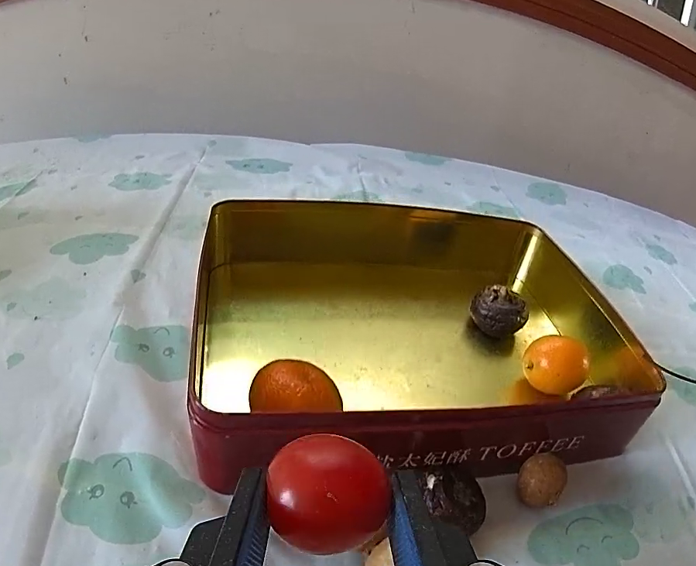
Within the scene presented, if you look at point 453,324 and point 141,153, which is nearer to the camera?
point 453,324

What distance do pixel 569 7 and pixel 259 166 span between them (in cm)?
51.0

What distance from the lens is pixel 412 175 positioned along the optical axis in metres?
0.517

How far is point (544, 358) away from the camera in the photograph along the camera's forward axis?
9.73 inches

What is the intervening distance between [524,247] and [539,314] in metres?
0.053

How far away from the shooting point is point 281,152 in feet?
1.704

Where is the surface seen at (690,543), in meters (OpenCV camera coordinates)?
(0.190, 0.130, 0.179)

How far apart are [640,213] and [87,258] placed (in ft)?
2.234

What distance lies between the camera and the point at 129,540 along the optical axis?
152mm

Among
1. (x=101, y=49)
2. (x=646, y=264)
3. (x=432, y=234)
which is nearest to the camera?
(x=432, y=234)

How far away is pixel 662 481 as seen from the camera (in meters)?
0.214

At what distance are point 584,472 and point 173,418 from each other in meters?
0.212

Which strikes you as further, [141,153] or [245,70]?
[245,70]

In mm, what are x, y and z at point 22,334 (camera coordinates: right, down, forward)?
(-194, 23, 236)

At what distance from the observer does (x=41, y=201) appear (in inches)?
14.96

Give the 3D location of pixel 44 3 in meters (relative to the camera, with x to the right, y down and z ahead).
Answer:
(-0.438, -0.445, 0.518)

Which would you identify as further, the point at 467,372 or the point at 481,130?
the point at 481,130

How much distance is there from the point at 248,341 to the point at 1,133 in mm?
697

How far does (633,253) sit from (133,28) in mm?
712

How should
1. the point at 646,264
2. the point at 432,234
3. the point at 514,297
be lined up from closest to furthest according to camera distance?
the point at 514,297 → the point at 432,234 → the point at 646,264

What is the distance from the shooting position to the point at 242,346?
25.6cm

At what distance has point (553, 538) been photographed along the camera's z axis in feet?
0.592

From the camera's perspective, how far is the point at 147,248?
32.7 centimetres
